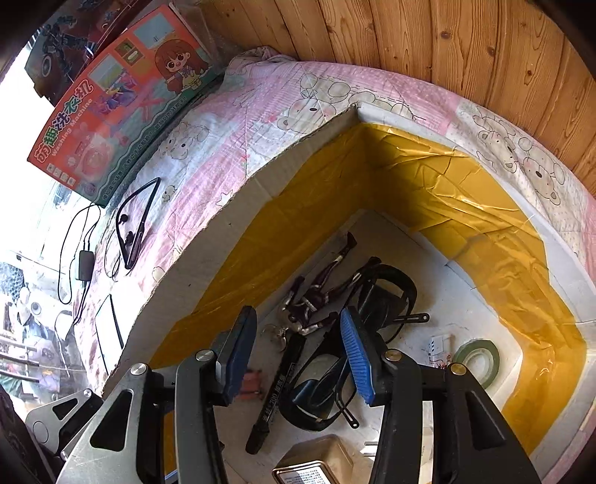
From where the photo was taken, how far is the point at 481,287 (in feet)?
0.44

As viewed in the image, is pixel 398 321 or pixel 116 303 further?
pixel 116 303

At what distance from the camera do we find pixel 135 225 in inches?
12.49

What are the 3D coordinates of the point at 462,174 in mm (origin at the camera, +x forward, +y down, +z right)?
(83, -37, 78)

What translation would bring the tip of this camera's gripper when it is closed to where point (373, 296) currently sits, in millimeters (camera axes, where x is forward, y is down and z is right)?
(18, -7, 50)

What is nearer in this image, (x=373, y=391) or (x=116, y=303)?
(x=373, y=391)

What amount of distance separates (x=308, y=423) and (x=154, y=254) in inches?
10.95

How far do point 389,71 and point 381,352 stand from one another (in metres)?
0.39

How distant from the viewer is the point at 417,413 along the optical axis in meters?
0.05

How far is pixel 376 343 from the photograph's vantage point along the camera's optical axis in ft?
0.27

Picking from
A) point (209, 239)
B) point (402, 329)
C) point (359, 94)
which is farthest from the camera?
point (359, 94)

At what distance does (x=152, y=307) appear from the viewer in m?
0.10

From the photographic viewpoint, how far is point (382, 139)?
10.9cm

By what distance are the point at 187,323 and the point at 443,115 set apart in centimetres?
33.9

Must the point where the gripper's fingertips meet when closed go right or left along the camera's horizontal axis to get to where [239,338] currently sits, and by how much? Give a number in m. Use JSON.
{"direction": "left", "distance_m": 0.024}

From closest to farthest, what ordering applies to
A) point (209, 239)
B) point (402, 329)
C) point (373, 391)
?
point (373, 391) < point (209, 239) < point (402, 329)

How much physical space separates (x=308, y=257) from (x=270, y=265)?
40mm

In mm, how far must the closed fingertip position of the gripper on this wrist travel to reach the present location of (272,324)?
69

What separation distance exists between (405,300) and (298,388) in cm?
10.5

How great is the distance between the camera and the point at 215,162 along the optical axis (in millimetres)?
293

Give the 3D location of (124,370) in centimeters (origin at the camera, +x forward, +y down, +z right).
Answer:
(10.2, 7.6, -11.2)

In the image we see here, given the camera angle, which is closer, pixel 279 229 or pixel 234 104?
pixel 279 229

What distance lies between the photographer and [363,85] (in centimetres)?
25.2

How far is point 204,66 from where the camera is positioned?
0.39 meters

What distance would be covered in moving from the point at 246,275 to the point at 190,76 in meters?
0.55

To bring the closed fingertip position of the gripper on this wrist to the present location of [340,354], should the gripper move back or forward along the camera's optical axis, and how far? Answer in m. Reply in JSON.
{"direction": "forward", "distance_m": 0.033}

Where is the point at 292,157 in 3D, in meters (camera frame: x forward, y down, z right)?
(0.107, -0.047, -0.002)
